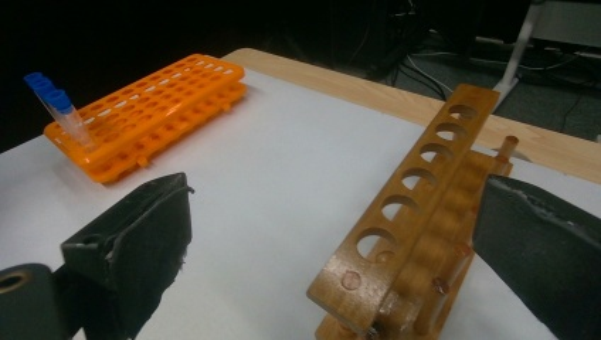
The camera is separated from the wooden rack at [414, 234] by 175 millimeters.
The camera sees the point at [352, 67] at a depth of 1638 millimeters.
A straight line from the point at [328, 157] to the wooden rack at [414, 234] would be 190 millimeters long.
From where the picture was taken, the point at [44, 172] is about 396 millimeters away.
